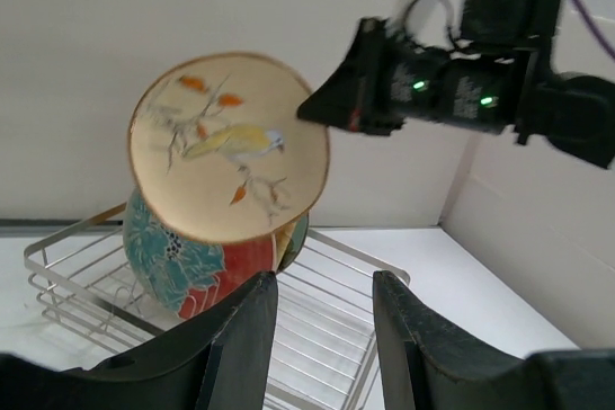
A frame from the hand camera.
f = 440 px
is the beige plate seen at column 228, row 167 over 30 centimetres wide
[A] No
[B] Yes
[A]
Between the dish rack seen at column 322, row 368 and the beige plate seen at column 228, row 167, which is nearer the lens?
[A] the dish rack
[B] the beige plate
[B]
